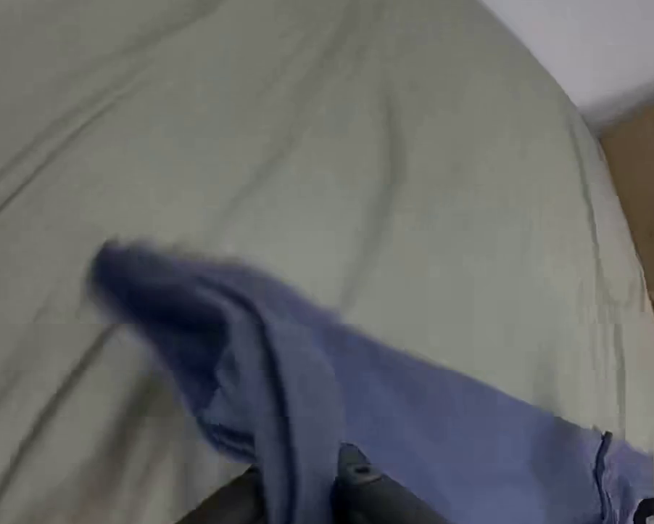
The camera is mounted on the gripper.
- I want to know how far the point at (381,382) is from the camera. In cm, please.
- It's about 22.7 cm away.
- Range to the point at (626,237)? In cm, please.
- Depth: 77.1 cm.
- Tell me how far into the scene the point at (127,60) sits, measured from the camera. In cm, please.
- Depth: 21.7 cm.
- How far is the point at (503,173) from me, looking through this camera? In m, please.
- 0.451 m or so.
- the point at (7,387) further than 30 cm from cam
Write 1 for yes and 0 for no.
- 0
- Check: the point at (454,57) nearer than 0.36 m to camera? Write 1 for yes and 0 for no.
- 0
